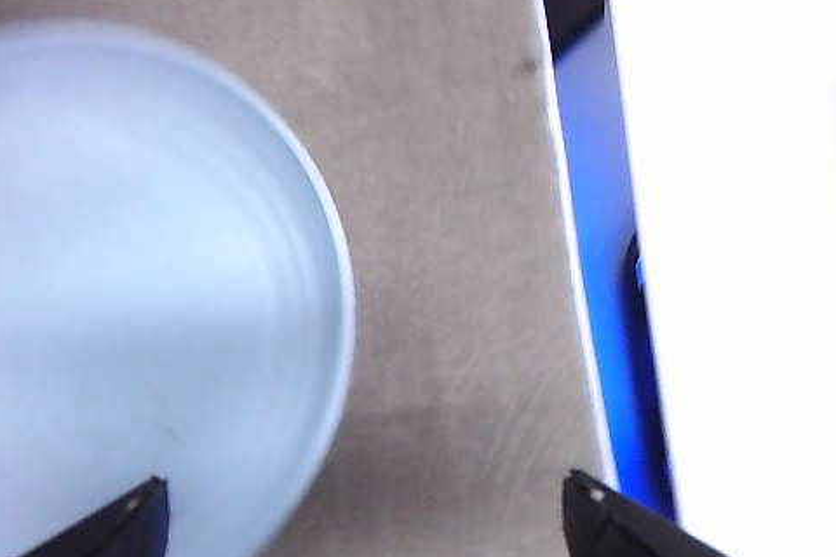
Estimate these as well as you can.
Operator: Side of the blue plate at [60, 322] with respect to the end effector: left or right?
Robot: The blue plate at [60, 322]? left.
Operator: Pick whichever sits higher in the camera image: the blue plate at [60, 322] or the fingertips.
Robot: The blue plate at [60, 322] is higher in the camera image.
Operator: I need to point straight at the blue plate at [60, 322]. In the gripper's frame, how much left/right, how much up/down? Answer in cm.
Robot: Move the gripper 10.8 centimetres to the left and 2.0 centimetres down.
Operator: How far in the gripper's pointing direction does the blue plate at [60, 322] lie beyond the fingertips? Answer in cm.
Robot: 14.9 centimetres more.
